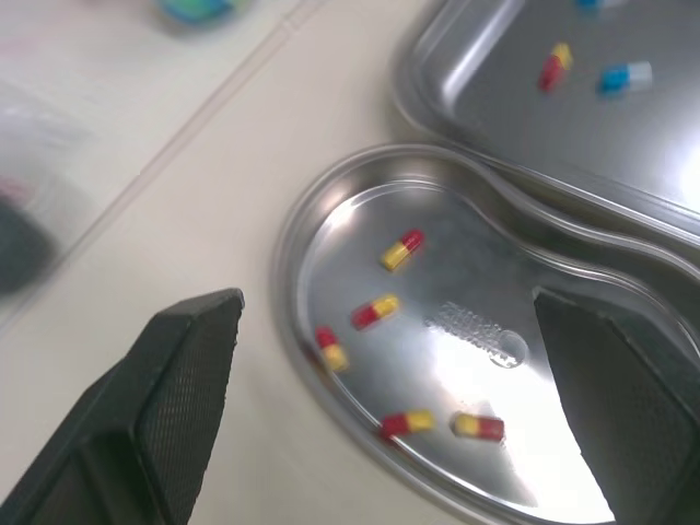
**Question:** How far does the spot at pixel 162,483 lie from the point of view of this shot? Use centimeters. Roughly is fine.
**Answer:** That's 6 cm.

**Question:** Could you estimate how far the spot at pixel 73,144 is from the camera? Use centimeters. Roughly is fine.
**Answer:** Roughly 26 cm.

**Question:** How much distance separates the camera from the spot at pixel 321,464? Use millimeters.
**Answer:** Roughly 155 mm from the viewpoint.

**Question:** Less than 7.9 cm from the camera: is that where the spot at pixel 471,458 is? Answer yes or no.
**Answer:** no

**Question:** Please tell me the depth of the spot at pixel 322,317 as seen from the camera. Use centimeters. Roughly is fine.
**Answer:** Maybe 18 cm.

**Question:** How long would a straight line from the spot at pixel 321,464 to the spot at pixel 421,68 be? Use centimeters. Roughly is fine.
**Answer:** roughly 18 cm

